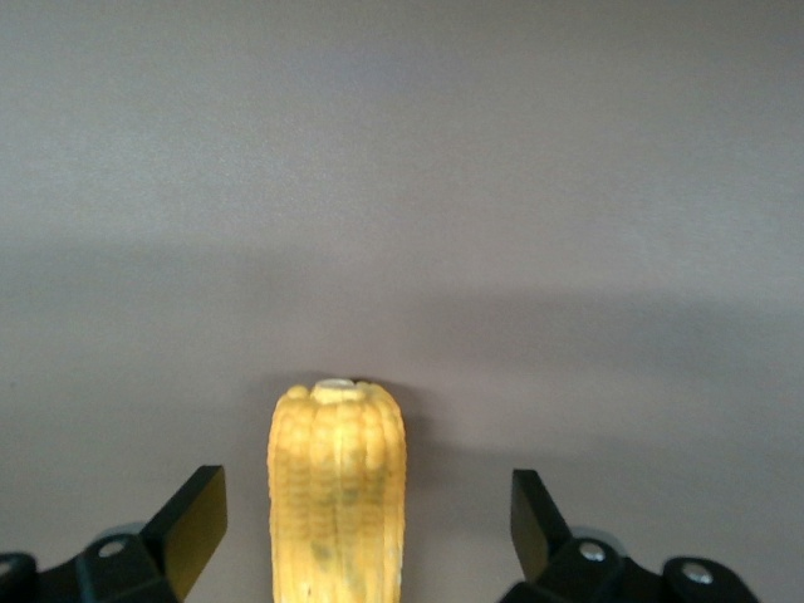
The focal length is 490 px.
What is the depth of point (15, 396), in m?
0.211
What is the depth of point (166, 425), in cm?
20.9
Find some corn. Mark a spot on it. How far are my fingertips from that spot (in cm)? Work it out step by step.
Where the fingertips would meet: at (373, 480), depth ~ 16.4 cm
Corn: at (336, 440), depth ~ 16.0 cm
Forward = object depth - fingertip depth = 16.0 - 16.4 = -0.4 cm
Right of the fingertips ~ -1.2 cm
Down from the fingertips ~ -1.5 cm
Total distance = sqrt(forward**2 + right**2 + down**2) = sqrt((-0.4)**2 + (-1.2)**2 + (-1.5)**2) = 2.0 cm
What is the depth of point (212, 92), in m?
0.194
